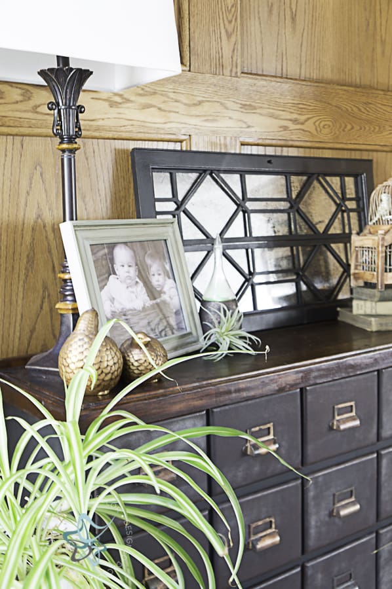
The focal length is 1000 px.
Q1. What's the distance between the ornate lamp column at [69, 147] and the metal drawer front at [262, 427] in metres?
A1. They're about 0.61 m apart.

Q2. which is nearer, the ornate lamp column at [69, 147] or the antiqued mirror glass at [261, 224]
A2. That would be the ornate lamp column.

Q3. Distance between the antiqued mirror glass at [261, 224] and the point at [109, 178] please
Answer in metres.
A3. Close to 0.38 m.

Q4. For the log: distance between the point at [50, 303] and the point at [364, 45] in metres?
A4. Around 1.11 m, point to point.

